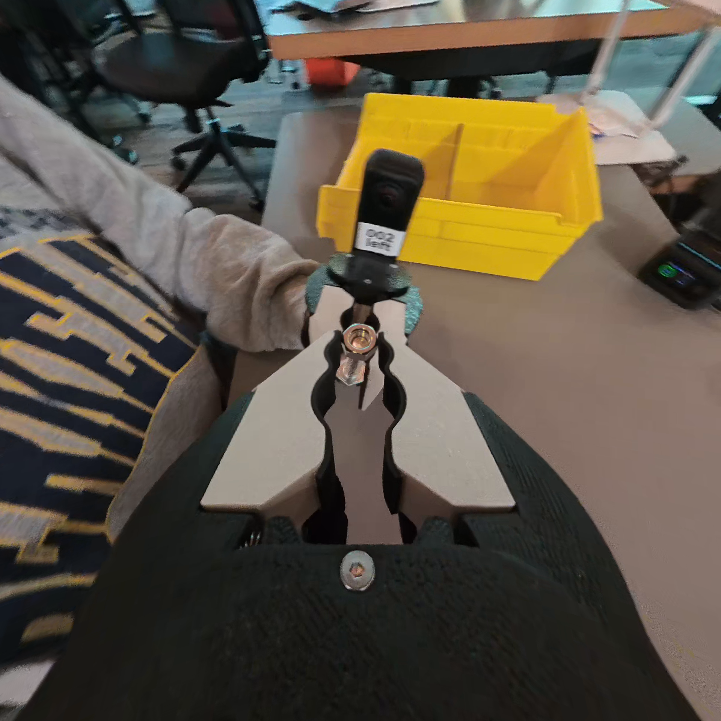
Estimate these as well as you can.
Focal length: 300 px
When point [614, 278] and point [41, 486] are compared by distance to the camera, the closer is point [41, 486].
The range from the camera to point [465, 450] is 7.6 centimetres.
As for point [213, 480] and point [116, 3], the farther away is point [116, 3].
The camera depth at point [541, 249] is 33.6 centimetres.
From where the picture was taken, point [300, 269] is about 32.3 centimetres away.
The distance from point [614, 278] to point [116, 3] is 216.5 centimetres.
